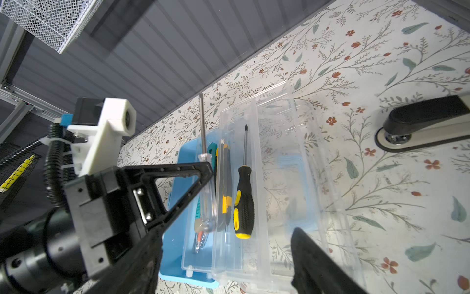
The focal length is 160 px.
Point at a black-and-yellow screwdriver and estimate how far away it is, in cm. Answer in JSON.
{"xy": [243, 212], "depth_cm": 19.3}
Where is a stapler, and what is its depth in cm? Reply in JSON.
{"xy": [405, 125], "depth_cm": 20.1}
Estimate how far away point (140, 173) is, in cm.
14.9
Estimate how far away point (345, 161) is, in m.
0.27
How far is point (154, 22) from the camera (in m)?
0.49
